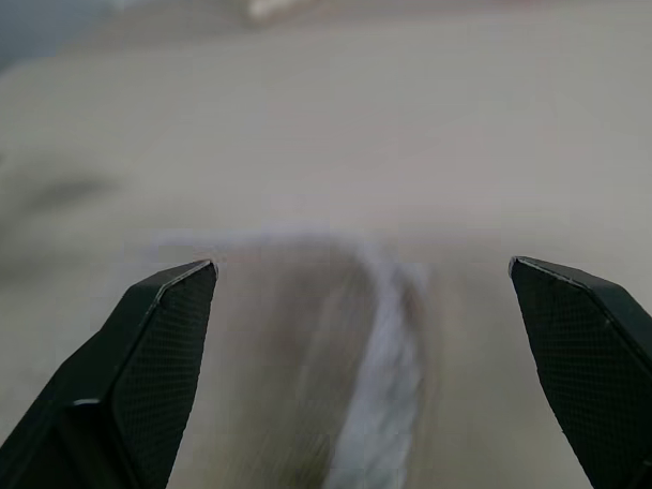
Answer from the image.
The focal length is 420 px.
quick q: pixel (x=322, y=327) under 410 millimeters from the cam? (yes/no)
yes

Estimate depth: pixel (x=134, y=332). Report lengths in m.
approx. 0.064 meters

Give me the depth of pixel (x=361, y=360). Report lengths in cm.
approx. 15.6 centimeters

